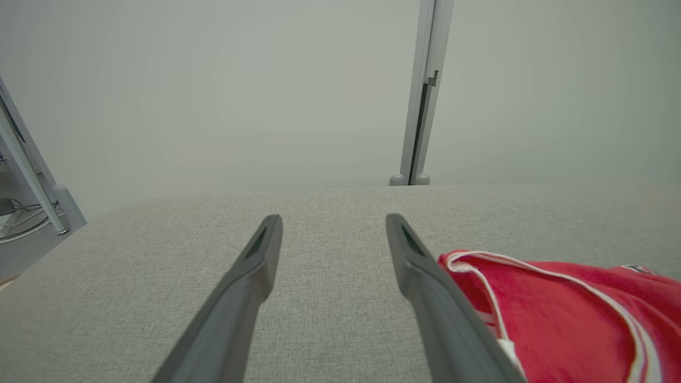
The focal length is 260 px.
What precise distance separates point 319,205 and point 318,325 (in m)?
0.183

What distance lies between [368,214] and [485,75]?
0.530 m

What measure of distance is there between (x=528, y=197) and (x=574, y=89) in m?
0.501

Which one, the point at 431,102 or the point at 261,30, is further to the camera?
the point at 431,102

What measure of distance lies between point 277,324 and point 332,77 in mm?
566

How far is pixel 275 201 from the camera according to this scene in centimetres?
36.4

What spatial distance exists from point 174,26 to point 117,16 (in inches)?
4.71

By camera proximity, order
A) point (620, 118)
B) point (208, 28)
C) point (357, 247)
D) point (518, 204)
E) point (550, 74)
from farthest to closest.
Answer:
point (620, 118) → point (550, 74) → point (208, 28) → point (518, 204) → point (357, 247)

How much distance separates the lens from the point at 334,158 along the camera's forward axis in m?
0.707

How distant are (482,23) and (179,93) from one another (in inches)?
28.11

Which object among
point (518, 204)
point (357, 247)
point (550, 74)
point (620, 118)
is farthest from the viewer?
point (620, 118)

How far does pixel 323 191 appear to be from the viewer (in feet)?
1.298

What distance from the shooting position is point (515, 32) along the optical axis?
22.31 inches

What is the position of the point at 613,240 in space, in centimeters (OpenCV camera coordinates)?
(30.9, 4.3, 28.0)

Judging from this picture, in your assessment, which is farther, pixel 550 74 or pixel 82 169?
pixel 82 169

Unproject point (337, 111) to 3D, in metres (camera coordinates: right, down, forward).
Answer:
(-0.009, -0.228, 0.645)

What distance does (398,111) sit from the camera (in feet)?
2.141

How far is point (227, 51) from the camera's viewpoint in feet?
1.866

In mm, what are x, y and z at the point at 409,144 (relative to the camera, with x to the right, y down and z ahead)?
(186, -157, 702)

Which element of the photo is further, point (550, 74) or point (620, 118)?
point (620, 118)

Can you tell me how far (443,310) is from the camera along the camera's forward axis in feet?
0.214

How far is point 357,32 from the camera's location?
0.563 meters

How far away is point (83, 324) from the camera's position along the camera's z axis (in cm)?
19.7
